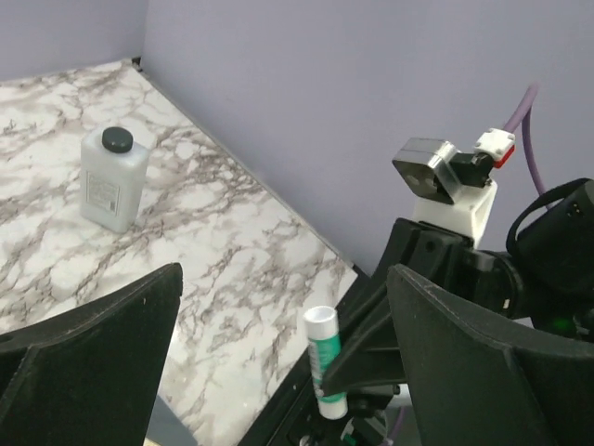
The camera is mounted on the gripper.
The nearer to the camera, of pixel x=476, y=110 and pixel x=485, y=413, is pixel x=485, y=413.
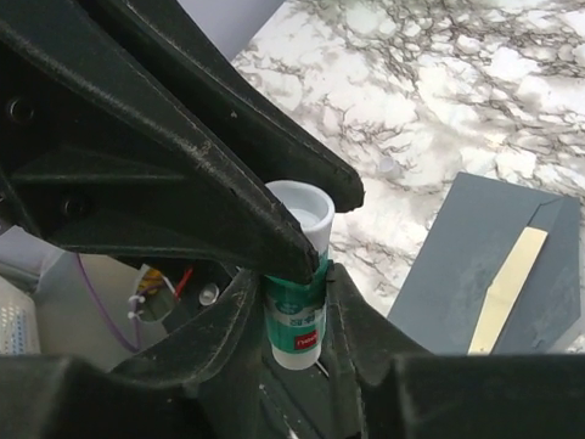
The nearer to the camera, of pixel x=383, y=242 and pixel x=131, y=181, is pixel x=131, y=181.
